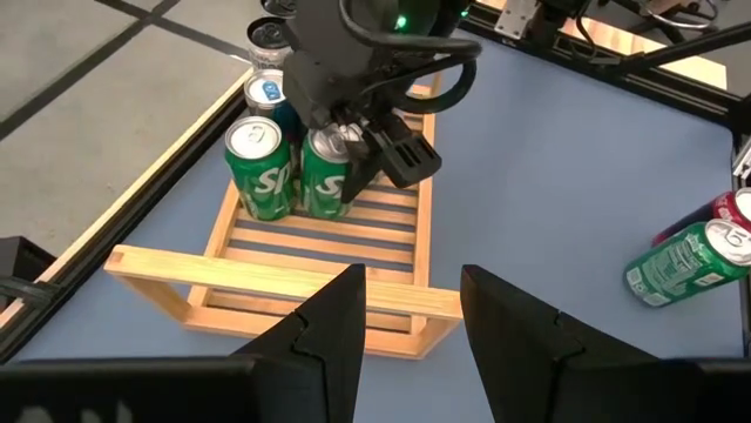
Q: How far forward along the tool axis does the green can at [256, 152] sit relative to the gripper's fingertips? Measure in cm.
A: Close to 27.2 centimeters.
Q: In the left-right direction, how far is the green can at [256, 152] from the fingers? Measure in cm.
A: For the green can at [256, 152]: 13.1 centimeters left.
